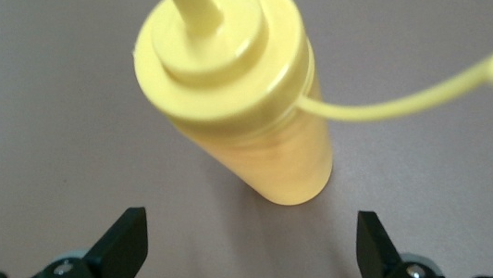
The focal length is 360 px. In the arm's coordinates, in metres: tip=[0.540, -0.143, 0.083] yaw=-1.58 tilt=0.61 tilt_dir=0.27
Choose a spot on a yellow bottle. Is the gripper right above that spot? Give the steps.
Yellow bottle: pixel (226, 68)
Where the gripper would land: (288, 235)
Offset right in the image ≈ 0.011 m (as if seen from straight overhead; perspective puts the point's pixel left of the landing spot)
Offset up in the image ≈ 0.033 m
Image right, in the arm's axes = (cos(yaw), sin(yaw)) = (cos(-1.58), sin(-1.58)) = (-0.009, -1.000)
Image up, in the arm's axes = (-sin(yaw), cos(yaw)) = (1.000, -0.009)
Move = offset right × image right + offset up × image up = 0.011 × (-0.009, -1.000) + 0.033 × (1.000, -0.009) = (0.033, -0.011) m
Target = tip + move = (0.540, -0.143) + (0.033, -0.011) = (0.573, -0.154) m
Distance to move = √(0.033² + (-0.011)²) = 0.035 m
Lined up (within 0.02 m)? 0.035 ≥ 0.02, so no
